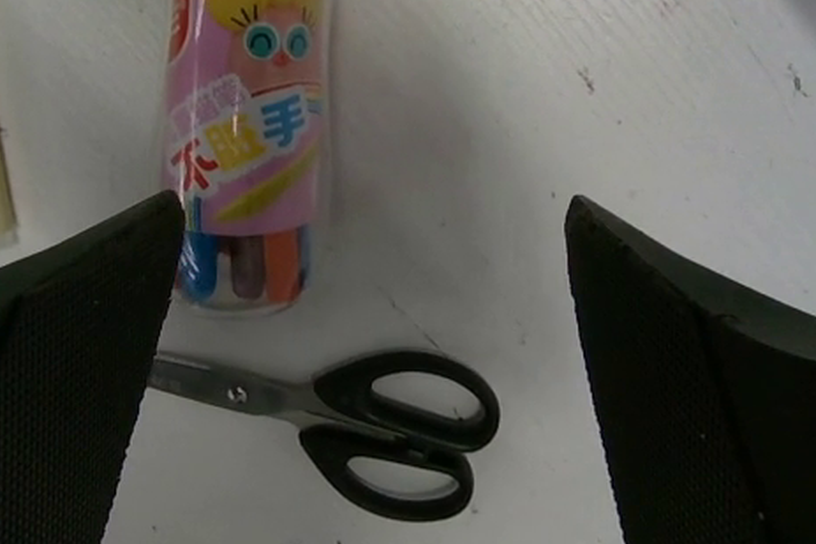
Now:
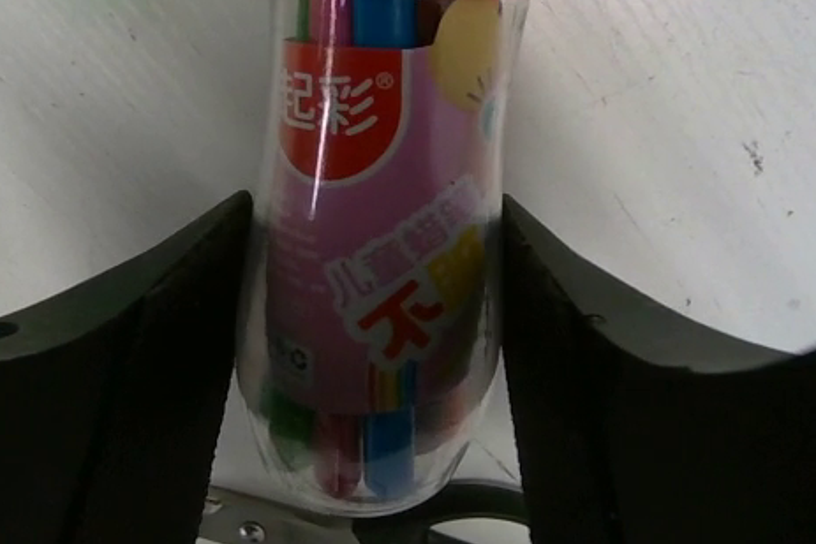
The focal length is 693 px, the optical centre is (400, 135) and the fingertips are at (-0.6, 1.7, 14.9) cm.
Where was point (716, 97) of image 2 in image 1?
[553, 36]
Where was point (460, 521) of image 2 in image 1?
[395, 375]
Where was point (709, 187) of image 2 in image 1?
[557, 104]
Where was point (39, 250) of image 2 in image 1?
[71, 174]
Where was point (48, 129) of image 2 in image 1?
[80, 80]
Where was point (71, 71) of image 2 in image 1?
[97, 36]
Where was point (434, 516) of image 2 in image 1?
[373, 372]
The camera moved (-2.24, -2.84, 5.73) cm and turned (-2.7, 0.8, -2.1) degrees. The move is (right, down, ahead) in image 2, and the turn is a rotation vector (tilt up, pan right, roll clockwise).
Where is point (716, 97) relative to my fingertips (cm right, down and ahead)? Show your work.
In image 1: (553, 36)
Lens distortion: small
With the camera's turn undone = (553, 36) rotated by (2.7, -0.8, 2.1) degrees = (548, 8)
Disparity in x = 548 − 716 = -168 px
Pixels from centre = 548 − 400 = 148 px
Depth = (focal length × move right − pixels from centre × move ahead) / disparity = (693 × (-2.24) − 148 × 5.73) / (-168) = (-1552.32 − 848.04) / (-168) = -2400.36 / (-168) = 14.3 cm
Right of the camera = (x − centre x) × depth / focal length = (716 − 400) × 14.3 / 693 = 6.5 cm
Down from the camera = (y − centre y) × depth / focal length = (97 − 135) × 14.3 / 693 = -0.8 cm
Offset = (right, down, depth) − fingertips = (6.5, -0.8, 14.3) − (-0.6, 1.7, 14.9) = (7.1, -2.5, -0.6) cm
Between the fingers? no
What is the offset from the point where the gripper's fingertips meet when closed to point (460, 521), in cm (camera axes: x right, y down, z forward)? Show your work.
In image 1: (395, 375)
Lens distortion: small
With the camera's turn undone = (395, 375) rotated by (2.7, -0.8, 2.1) degrees = (377, 339)
Disparity in y = 339 − 521 = -182 px
Pixels from centre = 339 − 135 = 204 px
Depth = (focal length × move down − pixels from centre × move ahead) / disparity = (693 × (-2.84) − 204 × 5.73) / (-182) = (-1968.12 − 1168.92) / (-182) = -3137.04 / (-182) = 17.2 cm
Right of the camera ≈ 1.5 cm
Down from the camera ≈ 9.7 cm
Offset = (right, down, depth) − fingertips = (1.5, 9.7, 17.2) − (-0.6, 1.7, 14.9) = (2.1, 8.0, 2.3) cm
Between the fingers? no
